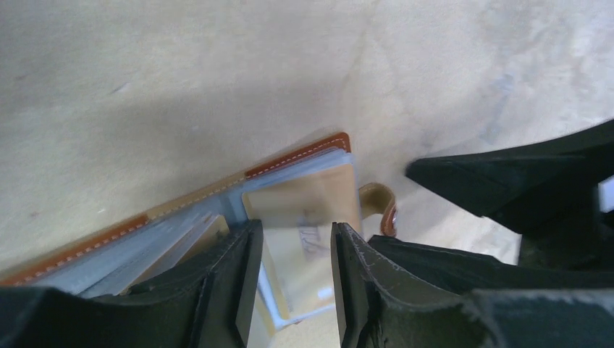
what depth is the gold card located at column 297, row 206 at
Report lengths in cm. 14.9 centimeters
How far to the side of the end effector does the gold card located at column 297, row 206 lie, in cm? right: 0.1 centimeters
